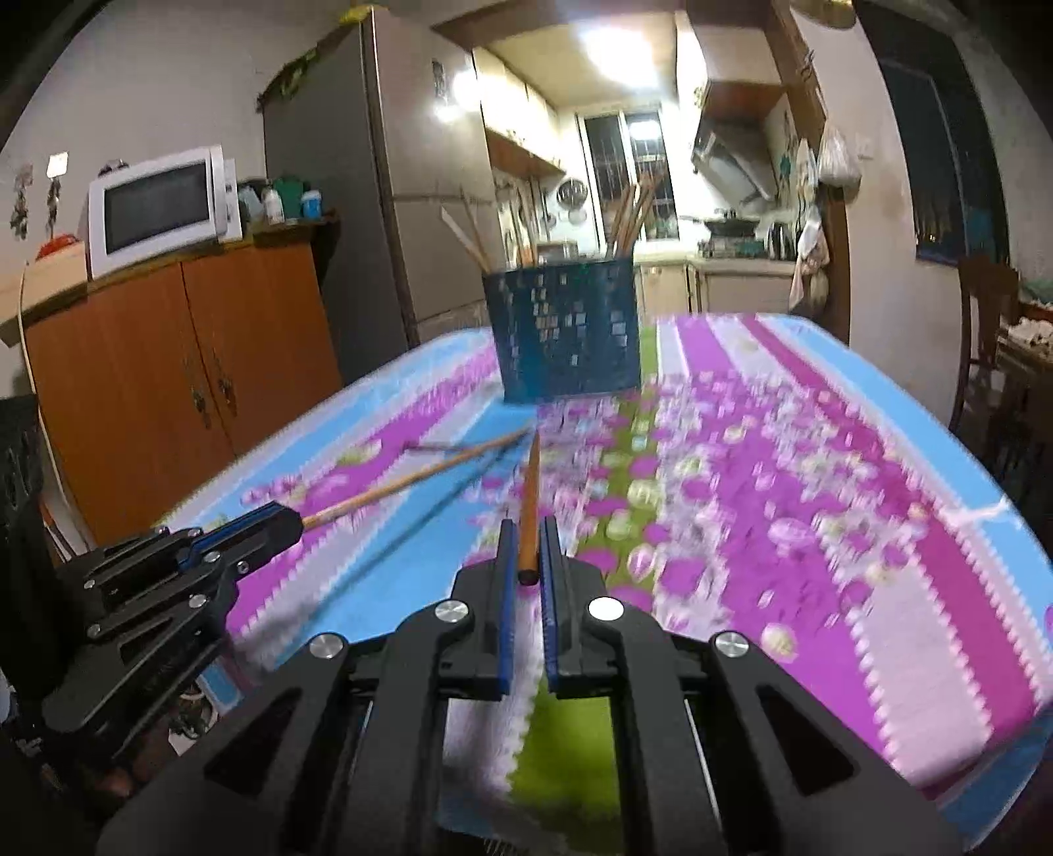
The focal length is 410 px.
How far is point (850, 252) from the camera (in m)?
1.02
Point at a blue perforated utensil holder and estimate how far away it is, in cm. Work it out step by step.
Position in the image: (565, 322)
Opposite edges: (495, 340), (637, 322)
Apparent span = sqrt((637 - 495)^2 + (340 - 322)^2) = 143 px
Physical span: about 14.3 cm
Distance from the camera = focal length * physical span / apparent span = 410 * 14.3 / 143 = 41.0 cm
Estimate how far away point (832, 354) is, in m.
0.44
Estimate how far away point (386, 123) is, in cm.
79.2
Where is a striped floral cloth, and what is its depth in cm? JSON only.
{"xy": [769, 492], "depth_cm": 22.3}
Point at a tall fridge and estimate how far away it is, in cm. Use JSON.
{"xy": [382, 123], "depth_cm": 78.0}
